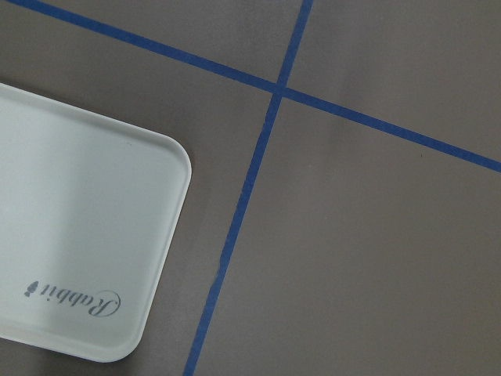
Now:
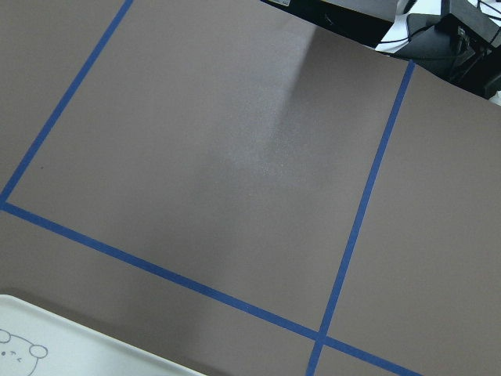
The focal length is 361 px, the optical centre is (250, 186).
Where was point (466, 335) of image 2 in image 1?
[451, 82]
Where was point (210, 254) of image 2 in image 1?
out of view
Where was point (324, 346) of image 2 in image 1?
[283, 99]
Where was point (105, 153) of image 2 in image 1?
out of view
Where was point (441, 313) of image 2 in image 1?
[423, 58]
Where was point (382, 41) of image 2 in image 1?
out of view
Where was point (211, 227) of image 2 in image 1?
out of view
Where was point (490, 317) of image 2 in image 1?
[483, 62]
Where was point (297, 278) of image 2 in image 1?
[249, 21]
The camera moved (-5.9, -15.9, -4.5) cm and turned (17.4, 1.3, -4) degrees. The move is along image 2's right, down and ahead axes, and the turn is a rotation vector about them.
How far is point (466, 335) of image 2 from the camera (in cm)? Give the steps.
Same point in image 1: (451, 82)
Lens distortion: small
Corrected for the turn = (451, 82) rotated by (-17.4, -1.3, 4) degrees = (437, 208)
Parallax in y = 208 - 335 = -127 px
Pixels from centre = 208 - 186 = 22 px
Depth = (focal length · move down - pixels from centre · move ahead) / parallax = (361 · (-15.9) - 22 · (-4.5)) / (-127) = (-5739.9 - (-99)) / (-127) = -5640.9 / (-127) = 44.4 cm
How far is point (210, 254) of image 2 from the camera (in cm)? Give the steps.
Same point in image 1: out of view, so can't triangulate
Depth ≈ 42.7 cm
